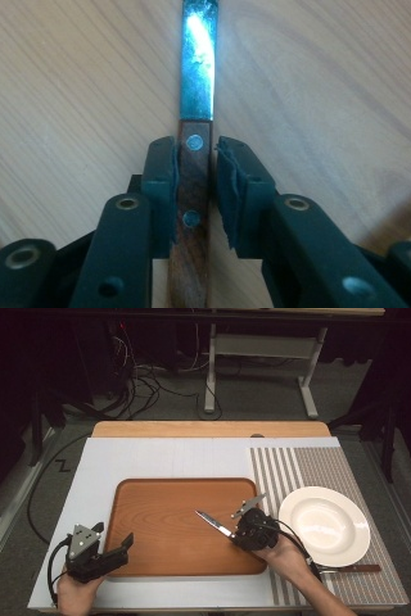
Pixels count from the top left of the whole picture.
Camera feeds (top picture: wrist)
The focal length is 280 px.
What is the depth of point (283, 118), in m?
0.113
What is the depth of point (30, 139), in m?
0.115
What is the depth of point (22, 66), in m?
0.120
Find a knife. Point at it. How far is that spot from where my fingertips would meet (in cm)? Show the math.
Where the fingertips would meet: pixel (196, 175), depth: about 11.2 cm
Knife: pixel (195, 116), depth: about 9.7 cm
Forward = object depth - fingertip depth = 9.7 - 11.2 = -1.5 cm
Right of the fingertips: about -0.1 cm
Down from the fingertips: about -2.2 cm
Total distance = sqrt(forward^2 + right^2 + down^2) = sqrt((-1.5)^2 + (-0.1)^2 + (-2.2)^2) = 2.7 cm
